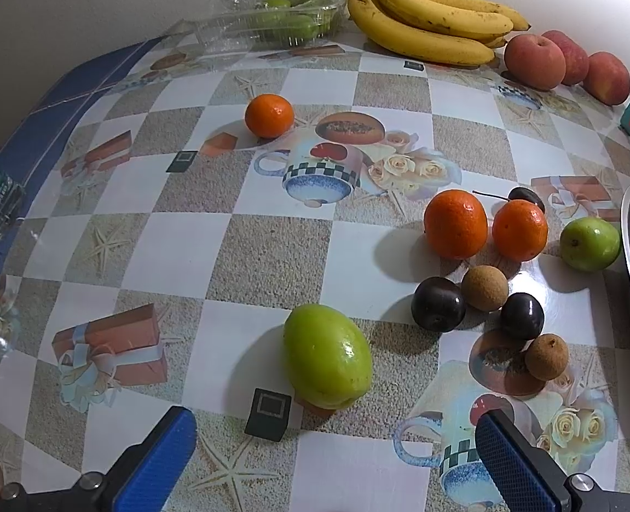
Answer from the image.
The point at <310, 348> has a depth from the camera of 0.14 metres.
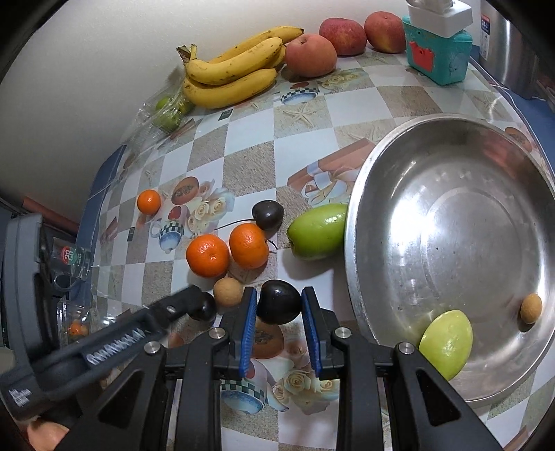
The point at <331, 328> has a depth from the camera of 0.08 metres.
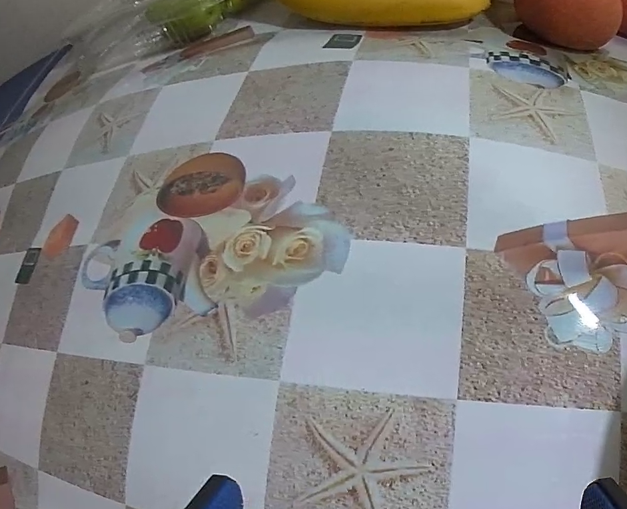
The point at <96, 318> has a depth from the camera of 0.19 metres.
